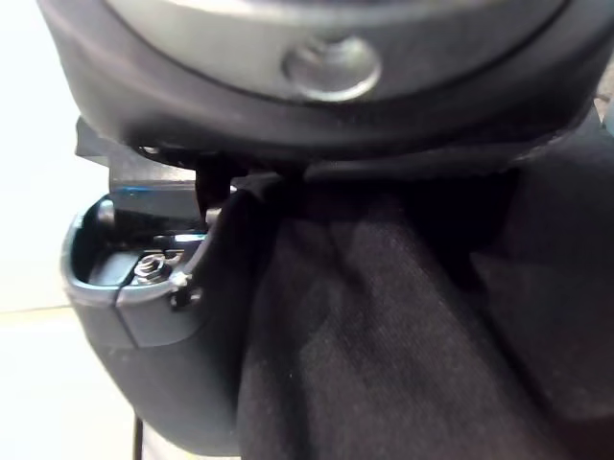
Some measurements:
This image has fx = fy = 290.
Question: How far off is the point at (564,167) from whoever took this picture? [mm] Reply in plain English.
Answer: Relative to the camera, the point at (564,167) sits at a depth of 92 mm.

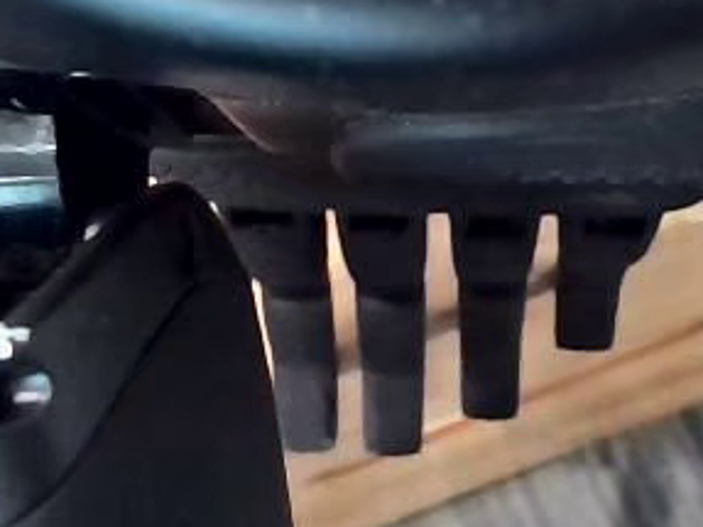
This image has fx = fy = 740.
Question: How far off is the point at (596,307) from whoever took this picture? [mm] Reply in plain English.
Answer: Relative to the camera, the point at (596,307) sits at a depth of 134 mm.

